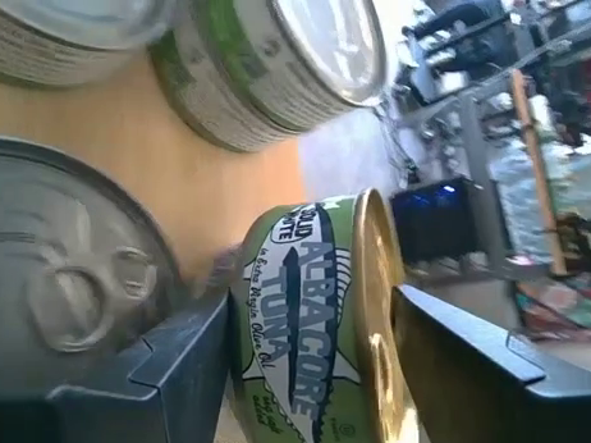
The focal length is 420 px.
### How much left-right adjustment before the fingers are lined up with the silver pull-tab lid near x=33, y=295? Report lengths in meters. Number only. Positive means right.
-0.064

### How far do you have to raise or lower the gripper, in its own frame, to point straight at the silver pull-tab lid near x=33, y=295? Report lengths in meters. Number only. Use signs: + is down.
-0.011

